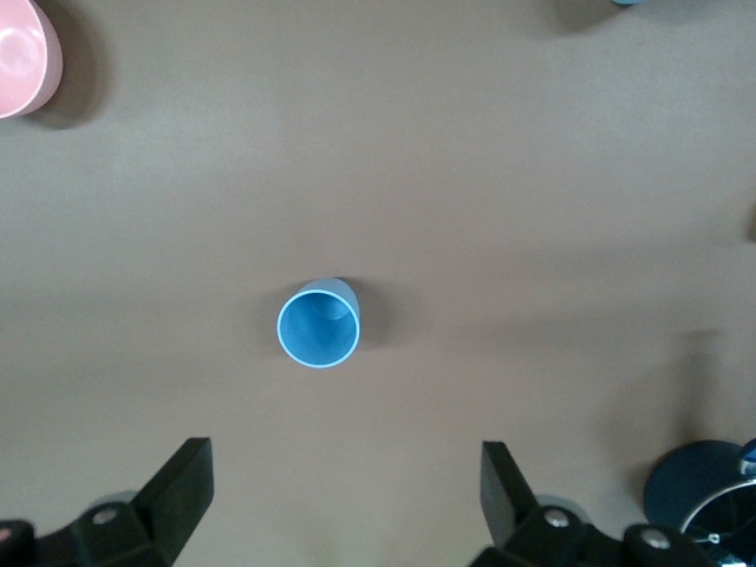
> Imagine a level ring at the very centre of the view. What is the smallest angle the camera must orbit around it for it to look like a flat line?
around 75 deg
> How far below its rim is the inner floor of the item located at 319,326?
around 4.0 inches
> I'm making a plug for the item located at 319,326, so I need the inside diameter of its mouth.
around 2.7 inches
